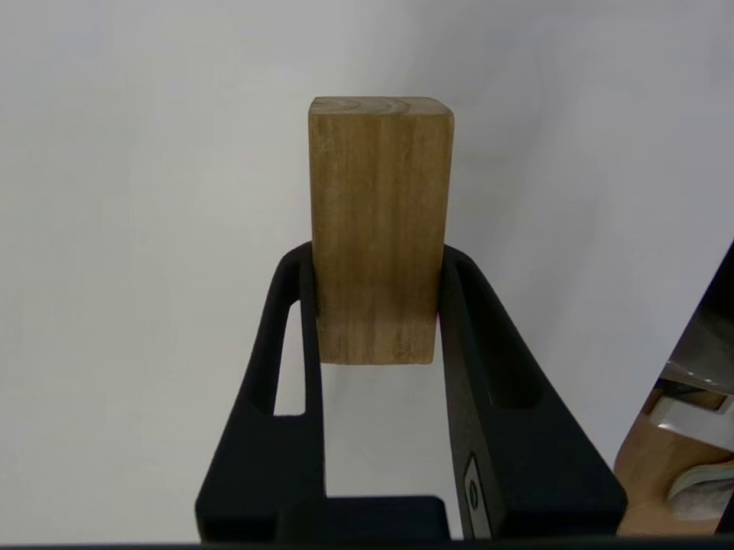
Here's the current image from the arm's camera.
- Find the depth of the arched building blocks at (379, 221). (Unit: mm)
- about 105mm
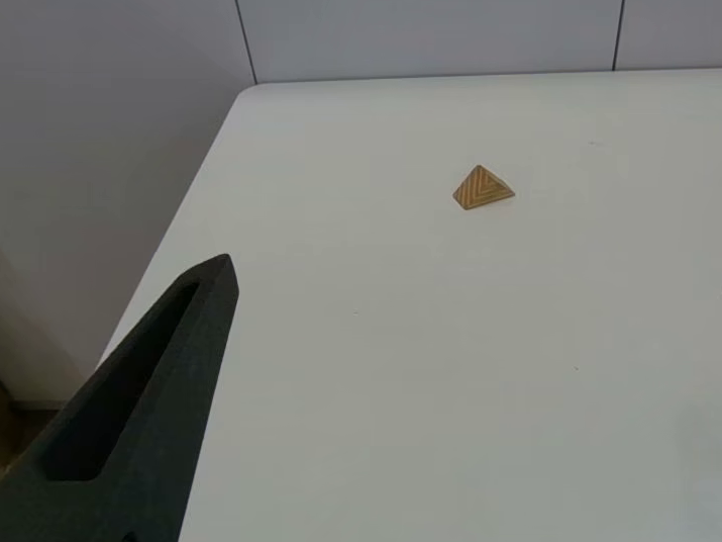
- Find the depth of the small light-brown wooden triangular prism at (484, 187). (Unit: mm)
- about 550mm
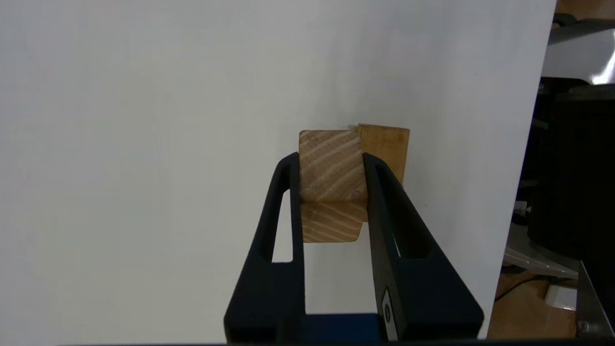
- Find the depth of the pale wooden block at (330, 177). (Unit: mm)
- about 113mm
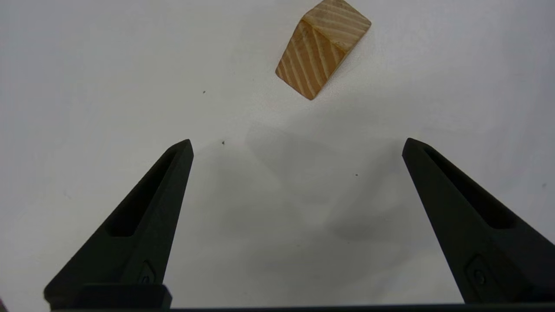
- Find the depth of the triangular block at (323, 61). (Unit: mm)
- about 126mm
